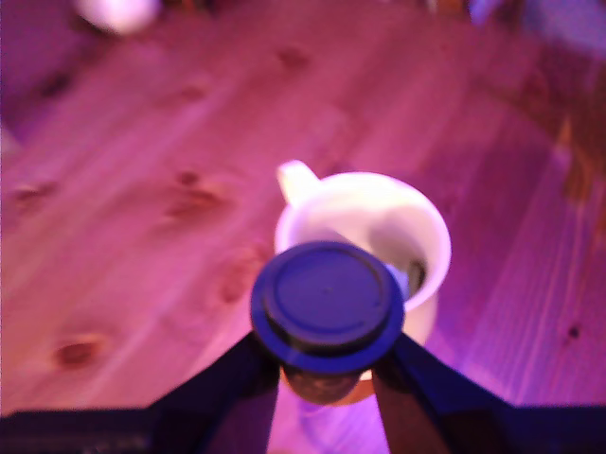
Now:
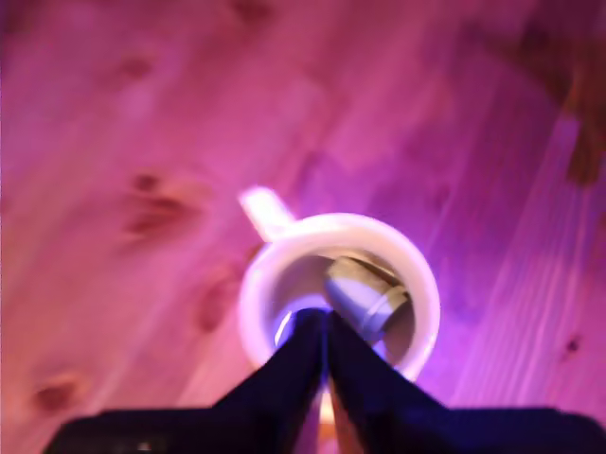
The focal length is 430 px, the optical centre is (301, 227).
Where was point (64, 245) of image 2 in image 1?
[110, 222]
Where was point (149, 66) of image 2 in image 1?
[203, 94]
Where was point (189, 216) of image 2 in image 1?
[222, 206]
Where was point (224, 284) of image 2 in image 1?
[249, 263]
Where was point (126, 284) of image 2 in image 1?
[160, 256]
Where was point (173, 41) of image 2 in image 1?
[224, 76]
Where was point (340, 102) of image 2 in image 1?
[362, 127]
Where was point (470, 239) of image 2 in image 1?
[476, 239]
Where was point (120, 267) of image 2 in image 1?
[157, 242]
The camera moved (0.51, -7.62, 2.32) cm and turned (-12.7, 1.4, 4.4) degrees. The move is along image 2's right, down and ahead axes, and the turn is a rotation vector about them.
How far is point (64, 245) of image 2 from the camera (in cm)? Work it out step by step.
Same point in image 1: (110, 222)
Lens distortion: small
With the camera's turn undone = (110, 222) rotated by (12.7, -1.4, -4.4) degrees = (89, 140)
Shift in y = 140 - 245 = -105 px
Pixels from centre = 140 - 227 = -87 px
Depth = (focal length × move down - pixels from centre × move ahead) / shift = (430 × (-7.62) - (-87) × 2.32) / (-105) = (-3276.6 - (-201.84)) / (-105) = -3074.76 / (-105) = 29.3 cm
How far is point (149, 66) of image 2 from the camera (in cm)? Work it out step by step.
Same point in image 1: (203, 94)
Lens distortion: small
With the camera's turn undone = (203, 94) rotated by (12.7, -1.4, -4.4) degrees = (167, -12)
Shift in y = -12 - 66 = -78 px
Pixels from centre = -12 - 227 = -239 px
Depth = (focal length × move down - pixels from centre × move ahead) / shift = (430 × (-7.62) - (-239) × 2.32) / (-78) = (-3276.6 - (-554.48)) / (-78) = -2722.12 / (-78) = 34.9 cm
